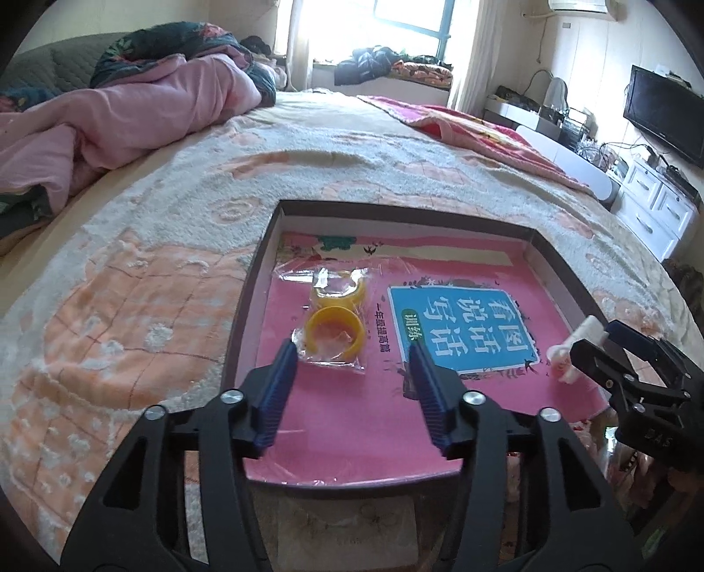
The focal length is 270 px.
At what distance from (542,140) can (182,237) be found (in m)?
2.375

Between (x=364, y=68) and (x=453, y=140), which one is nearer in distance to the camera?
(x=453, y=140)

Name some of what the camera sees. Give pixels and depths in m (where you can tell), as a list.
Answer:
- pink book (352,423): 0.136 m
- comb (587,331)
- shallow dark-rimmed box (247,291): 0.155 m

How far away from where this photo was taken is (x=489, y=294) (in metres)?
0.227

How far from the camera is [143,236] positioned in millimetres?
239

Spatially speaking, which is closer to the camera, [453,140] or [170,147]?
[170,147]

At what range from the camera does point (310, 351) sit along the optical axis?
159 millimetres

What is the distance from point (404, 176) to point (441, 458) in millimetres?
401

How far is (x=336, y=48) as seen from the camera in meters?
2.000

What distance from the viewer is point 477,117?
2.260 m

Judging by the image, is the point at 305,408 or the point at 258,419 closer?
the point at 258,419

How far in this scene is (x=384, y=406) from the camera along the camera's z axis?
0.477ft

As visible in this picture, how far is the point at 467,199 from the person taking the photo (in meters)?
0.389

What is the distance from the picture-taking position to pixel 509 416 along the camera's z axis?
0.068m

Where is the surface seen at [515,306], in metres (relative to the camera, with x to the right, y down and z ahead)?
(0.153, 0.025, 0.220)

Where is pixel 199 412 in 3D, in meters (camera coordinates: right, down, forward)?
(-0.049, 0.043, 0.070)

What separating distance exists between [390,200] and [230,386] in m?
0.304

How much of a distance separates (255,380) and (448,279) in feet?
0.650
